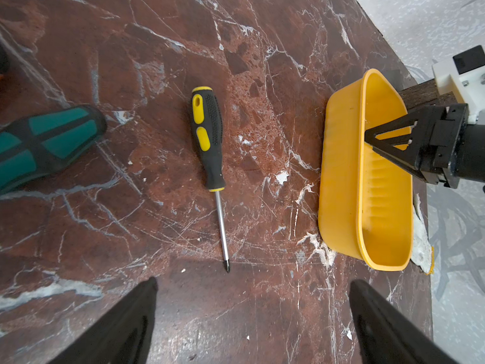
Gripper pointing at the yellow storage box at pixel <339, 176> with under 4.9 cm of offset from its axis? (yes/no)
no
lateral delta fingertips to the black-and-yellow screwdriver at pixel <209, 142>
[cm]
3.5 cm left
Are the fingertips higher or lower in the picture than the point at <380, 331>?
higher
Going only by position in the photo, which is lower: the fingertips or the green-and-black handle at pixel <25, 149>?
the fingertips
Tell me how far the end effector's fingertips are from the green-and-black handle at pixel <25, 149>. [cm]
12.9 cm
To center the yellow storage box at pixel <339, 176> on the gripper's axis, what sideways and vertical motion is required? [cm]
11.0 cm right, then 4.4 cm down
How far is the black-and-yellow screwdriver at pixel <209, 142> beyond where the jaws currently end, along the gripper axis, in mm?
111 mm
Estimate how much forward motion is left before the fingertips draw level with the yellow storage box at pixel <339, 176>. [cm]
17.7 cm
